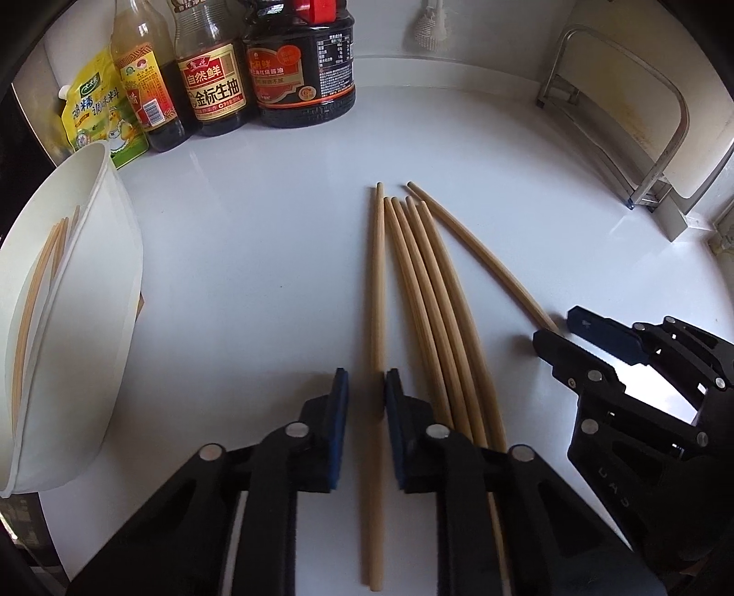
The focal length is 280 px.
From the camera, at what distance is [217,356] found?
0.131m

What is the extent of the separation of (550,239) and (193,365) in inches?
9.60

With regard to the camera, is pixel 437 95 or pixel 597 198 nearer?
pixel 597 198

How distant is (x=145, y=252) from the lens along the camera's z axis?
6.31 inches

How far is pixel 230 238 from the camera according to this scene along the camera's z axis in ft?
0.533

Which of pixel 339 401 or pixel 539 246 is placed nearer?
pixel 339 401

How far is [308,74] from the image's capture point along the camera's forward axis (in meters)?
0.167

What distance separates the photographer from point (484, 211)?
17.4cm

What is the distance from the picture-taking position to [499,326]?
0.140m

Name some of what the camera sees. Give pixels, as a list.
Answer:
- board (642,129)
- yellow-green pouch (99,115)
- white holder (69,321)

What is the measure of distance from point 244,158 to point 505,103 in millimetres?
328

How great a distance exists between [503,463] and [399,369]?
0.071 m

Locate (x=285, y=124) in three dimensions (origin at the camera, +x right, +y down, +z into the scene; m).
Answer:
(-0.075, -0.169, 0.212)

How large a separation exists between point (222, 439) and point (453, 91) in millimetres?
411

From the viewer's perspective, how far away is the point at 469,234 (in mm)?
160

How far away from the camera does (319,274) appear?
0.152 meters

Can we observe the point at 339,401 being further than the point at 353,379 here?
No

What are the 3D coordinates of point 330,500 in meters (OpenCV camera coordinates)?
(-0.016, 0.088, 0.105)
